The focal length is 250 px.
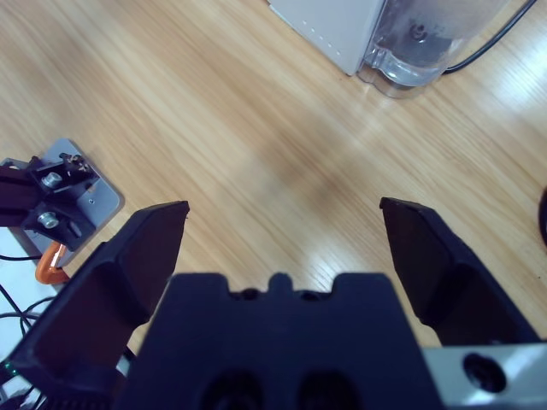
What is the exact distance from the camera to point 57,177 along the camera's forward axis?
0.256 meters

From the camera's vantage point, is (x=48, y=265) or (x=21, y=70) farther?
(x=21, y=70)

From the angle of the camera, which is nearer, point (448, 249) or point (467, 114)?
point (448, 249)

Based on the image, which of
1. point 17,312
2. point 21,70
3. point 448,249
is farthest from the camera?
point 21,70

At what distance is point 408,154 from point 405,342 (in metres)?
0.261

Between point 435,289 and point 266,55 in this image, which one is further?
point 266,55

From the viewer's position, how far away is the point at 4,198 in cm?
21.4

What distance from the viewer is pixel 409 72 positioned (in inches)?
8.93

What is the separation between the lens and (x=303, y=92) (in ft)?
0.910

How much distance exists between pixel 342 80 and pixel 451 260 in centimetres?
25.6

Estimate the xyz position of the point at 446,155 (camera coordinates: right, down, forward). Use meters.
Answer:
(0.173, -0.063, 0.263)

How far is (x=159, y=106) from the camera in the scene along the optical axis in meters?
0.289

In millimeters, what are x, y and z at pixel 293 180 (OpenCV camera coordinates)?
(14, -39, 274)

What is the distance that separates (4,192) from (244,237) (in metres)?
0.216

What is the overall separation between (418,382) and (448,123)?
29.7 cm

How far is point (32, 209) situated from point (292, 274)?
264 millimetres

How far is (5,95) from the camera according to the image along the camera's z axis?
30.6cm

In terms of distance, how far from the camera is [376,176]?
267 mm

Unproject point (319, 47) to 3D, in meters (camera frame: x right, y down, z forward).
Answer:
(0.042, -0.181, 0.271)

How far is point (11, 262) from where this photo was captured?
29.4 cm

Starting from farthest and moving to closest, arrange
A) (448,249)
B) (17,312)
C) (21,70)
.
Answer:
(21,70), (17,312), (448,249)

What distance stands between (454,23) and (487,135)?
143 mm

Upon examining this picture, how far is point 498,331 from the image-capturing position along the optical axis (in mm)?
63
